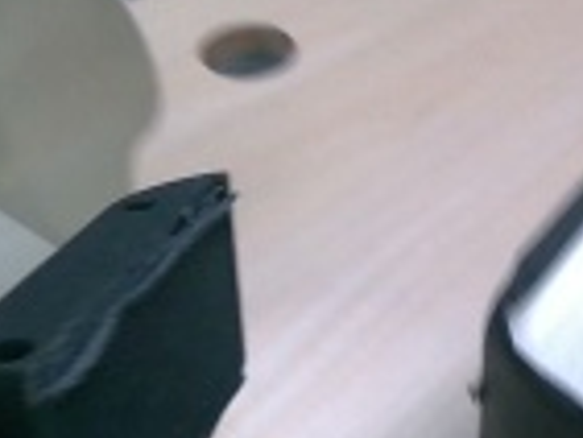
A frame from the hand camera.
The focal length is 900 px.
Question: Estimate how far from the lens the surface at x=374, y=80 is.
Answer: 468 millimetres

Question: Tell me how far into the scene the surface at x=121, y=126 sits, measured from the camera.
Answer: 298 millimetres

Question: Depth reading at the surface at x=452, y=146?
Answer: 429 millimetres

